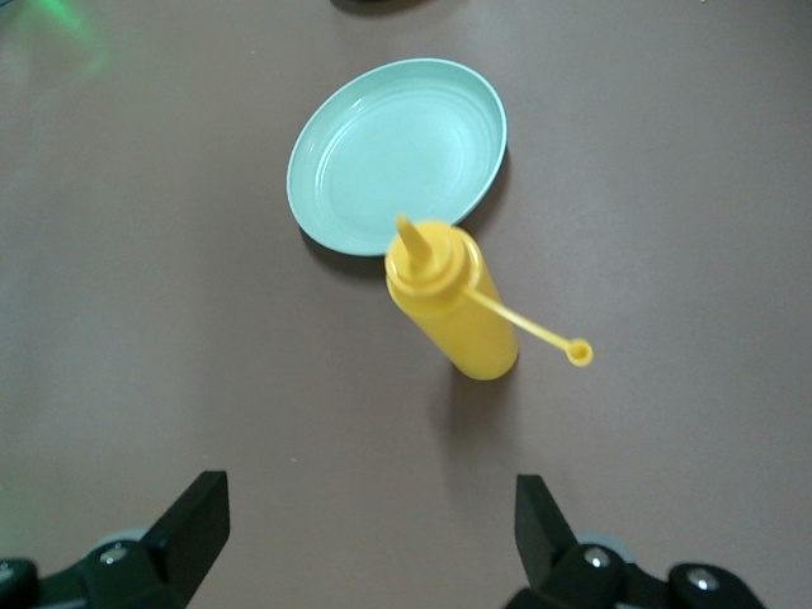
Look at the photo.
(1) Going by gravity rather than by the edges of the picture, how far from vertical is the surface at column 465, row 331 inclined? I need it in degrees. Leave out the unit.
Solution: 0
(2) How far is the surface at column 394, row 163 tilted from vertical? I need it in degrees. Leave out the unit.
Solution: 89
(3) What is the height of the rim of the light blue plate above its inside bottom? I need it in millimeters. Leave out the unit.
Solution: 21
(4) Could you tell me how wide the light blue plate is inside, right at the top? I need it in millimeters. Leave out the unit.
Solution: 187
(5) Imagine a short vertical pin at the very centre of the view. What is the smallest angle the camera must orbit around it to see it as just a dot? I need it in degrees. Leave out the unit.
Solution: 29
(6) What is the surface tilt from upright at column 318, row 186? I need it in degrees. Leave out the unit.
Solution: 65
